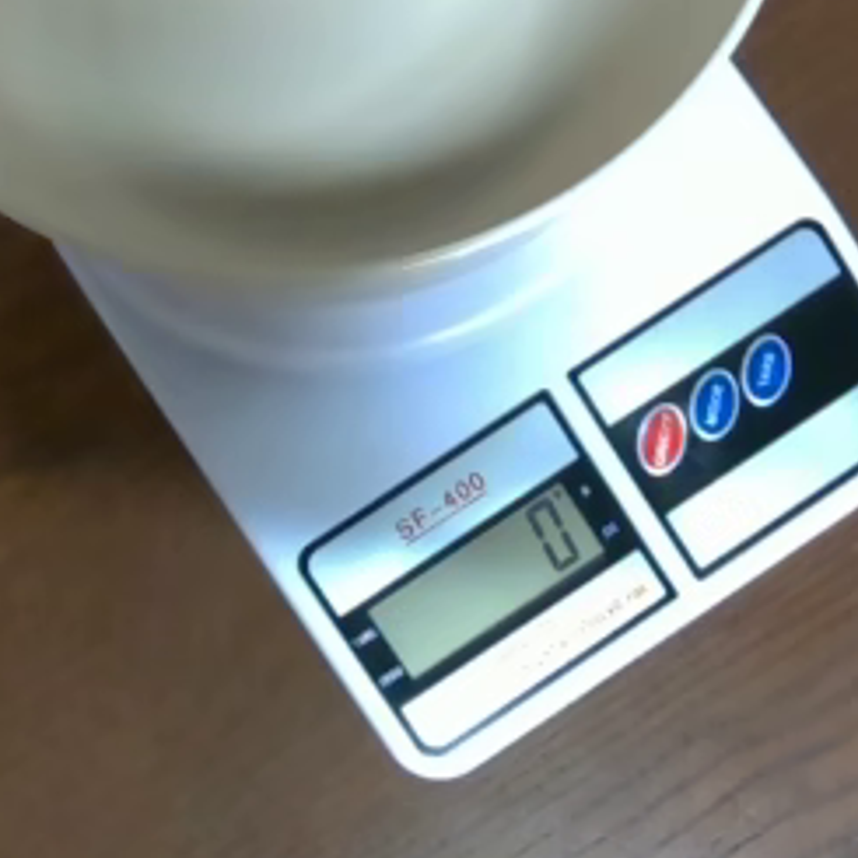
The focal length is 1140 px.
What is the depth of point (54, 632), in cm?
27.1
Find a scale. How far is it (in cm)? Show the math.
Pixel: (523, 446)
Edge pixels: (243, 527), (801, 157)
Apparent span = √((801 − 243)² + (527 − 157)²) = 670 px
Actual span ≈ 15.1 cm
Depth = focal length × actual span / apparent span = 1140 × 15.1 / 670 = 25.7 cm
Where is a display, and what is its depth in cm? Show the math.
Pixel: (537, 548)
Edge pixels: (390, 642), (584, 517)
Apparent span = √((584 − 390)² + (642 − 517)²) = 231 px
Actual span ≈ 5.2 cm
Depth = focal length × actual span / apparent span = 1140 × 5.2 / 231 = 25.7 cm
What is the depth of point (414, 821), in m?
0.27
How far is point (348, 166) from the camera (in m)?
0.24
